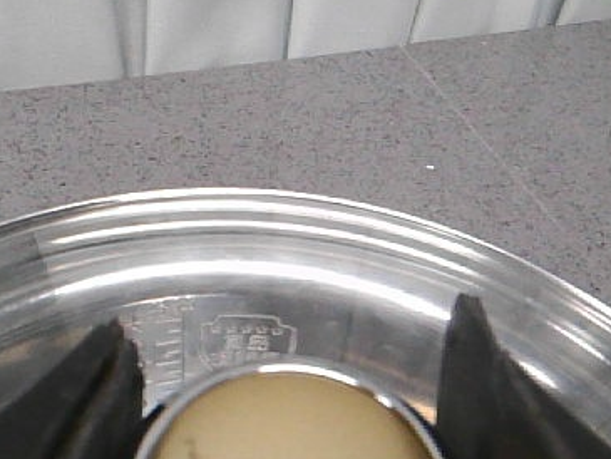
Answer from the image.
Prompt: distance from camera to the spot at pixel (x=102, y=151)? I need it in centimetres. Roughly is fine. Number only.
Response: 45

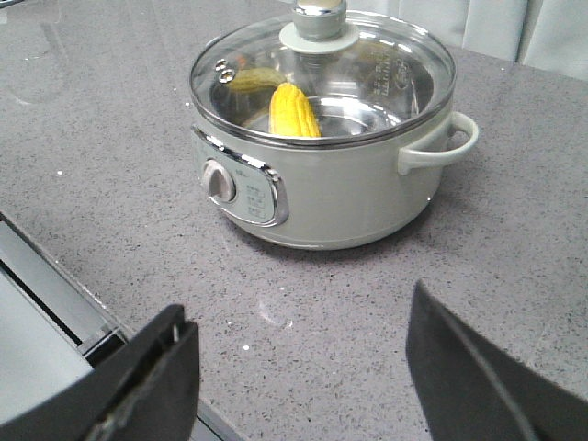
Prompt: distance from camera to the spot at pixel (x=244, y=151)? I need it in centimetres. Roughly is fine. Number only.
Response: 36

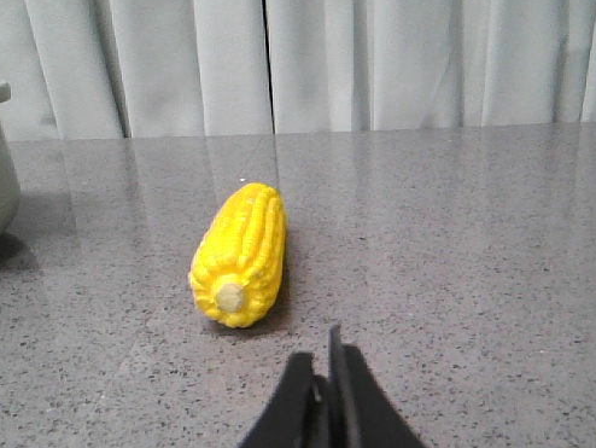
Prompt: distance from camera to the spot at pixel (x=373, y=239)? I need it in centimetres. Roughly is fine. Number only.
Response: 43

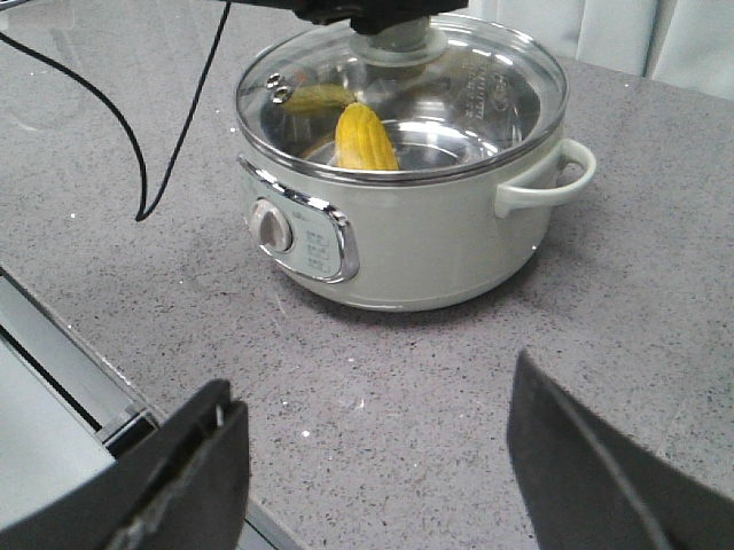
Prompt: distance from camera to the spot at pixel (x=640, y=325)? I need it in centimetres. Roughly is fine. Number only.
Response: 42

